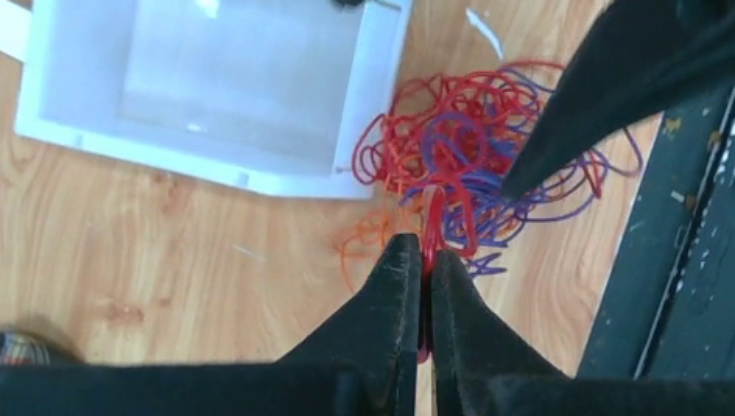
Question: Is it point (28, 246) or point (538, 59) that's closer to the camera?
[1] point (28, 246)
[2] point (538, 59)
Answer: 2

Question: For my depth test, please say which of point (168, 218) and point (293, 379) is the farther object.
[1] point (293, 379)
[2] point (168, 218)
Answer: 2

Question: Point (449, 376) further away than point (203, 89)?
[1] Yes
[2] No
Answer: 2

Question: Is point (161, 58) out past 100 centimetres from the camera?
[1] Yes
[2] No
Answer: 2

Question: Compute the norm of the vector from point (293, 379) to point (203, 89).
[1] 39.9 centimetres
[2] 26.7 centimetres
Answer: 1

